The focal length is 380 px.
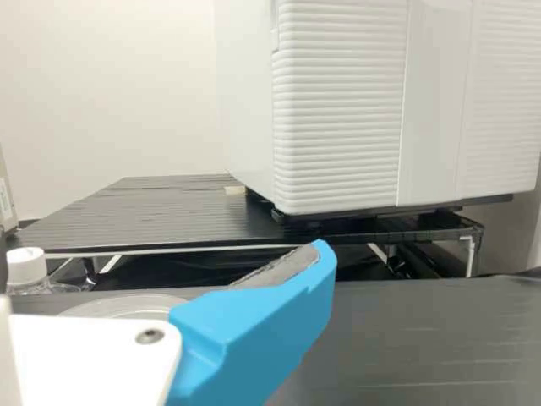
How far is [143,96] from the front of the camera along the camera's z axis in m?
0.994

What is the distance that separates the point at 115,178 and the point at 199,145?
0.806 feet

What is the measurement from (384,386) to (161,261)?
2.005 feet

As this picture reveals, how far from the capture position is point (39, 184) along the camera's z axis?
1029 mm

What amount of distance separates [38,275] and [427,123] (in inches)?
17.33

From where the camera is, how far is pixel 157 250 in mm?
451

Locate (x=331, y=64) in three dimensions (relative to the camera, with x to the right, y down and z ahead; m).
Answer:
(0.058, -0.130, 0.360)

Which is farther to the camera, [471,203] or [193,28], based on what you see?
[193,28]

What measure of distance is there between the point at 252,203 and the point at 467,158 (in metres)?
0.331

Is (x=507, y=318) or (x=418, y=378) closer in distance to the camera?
(x=418, y=378)

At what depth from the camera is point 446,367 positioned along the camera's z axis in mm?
234

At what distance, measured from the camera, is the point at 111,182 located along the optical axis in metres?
1.044

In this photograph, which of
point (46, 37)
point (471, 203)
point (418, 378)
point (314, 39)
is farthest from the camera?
point (46, 37)

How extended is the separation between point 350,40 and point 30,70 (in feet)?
3.043

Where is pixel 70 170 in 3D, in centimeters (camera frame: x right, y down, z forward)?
(-53.4, -8.5, 102.6)

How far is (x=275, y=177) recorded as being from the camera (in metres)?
0.407

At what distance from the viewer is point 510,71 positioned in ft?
1.289

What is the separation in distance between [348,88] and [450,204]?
178 millimetres

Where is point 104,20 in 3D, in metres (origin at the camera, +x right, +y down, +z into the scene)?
(-0.410, -0.449, 0.948)

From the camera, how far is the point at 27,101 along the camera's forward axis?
38.56 inches

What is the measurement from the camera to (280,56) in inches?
14.04

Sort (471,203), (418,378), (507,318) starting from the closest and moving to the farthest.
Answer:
(418,378)
(507,318)
(471,203)

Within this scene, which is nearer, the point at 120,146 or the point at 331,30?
the point at 331,30
